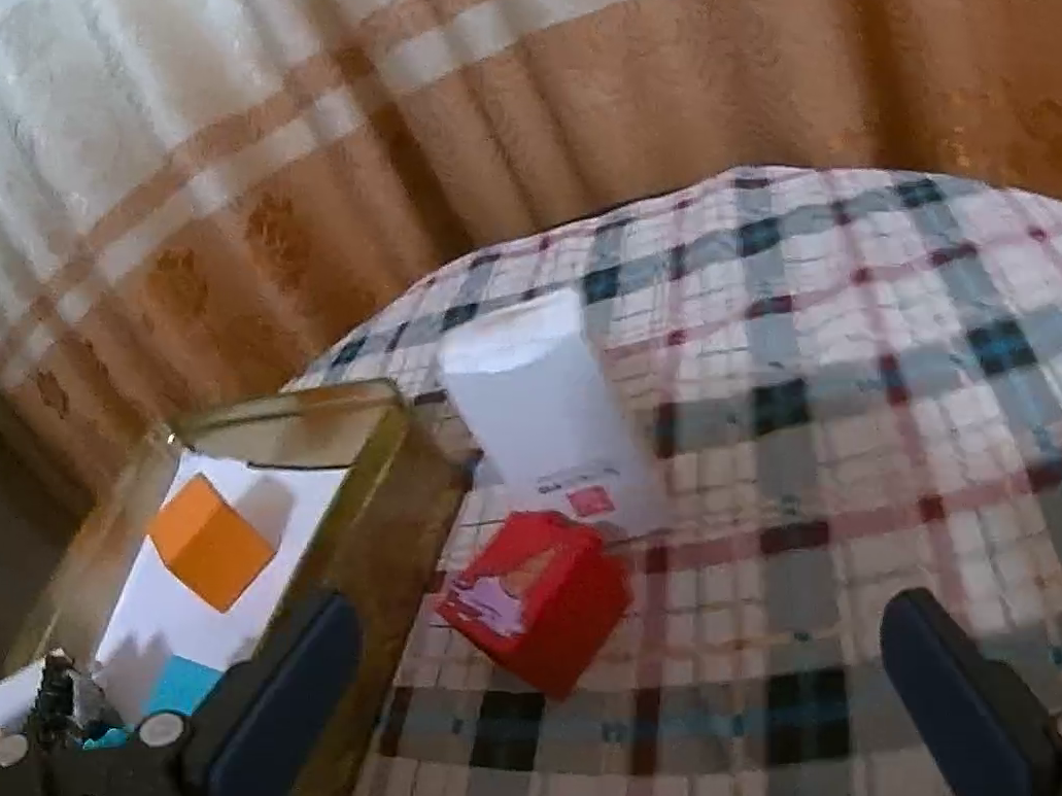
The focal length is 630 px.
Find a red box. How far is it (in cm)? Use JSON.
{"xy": [540, 602], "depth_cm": 15.2}
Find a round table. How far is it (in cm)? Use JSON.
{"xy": [998, 433], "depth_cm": 16.7}
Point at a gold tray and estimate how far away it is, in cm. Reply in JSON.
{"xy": [370, 474], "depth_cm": 19.3}
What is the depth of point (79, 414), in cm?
66.6
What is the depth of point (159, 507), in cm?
27.8
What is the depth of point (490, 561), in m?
0.168
